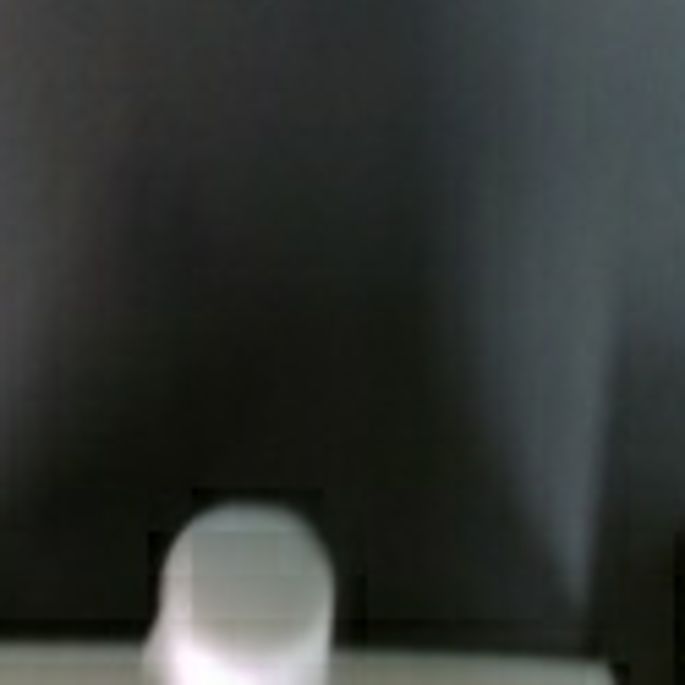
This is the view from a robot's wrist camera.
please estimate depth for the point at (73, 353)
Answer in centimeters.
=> 12.5 cm
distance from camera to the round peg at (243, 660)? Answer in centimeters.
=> 9.5 cm
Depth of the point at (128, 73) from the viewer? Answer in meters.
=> 0.118 m
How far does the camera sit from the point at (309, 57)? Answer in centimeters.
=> 12.0 cm
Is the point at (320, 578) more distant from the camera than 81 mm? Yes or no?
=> Yes
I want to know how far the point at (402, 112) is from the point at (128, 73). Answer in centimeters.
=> 3.9 cm
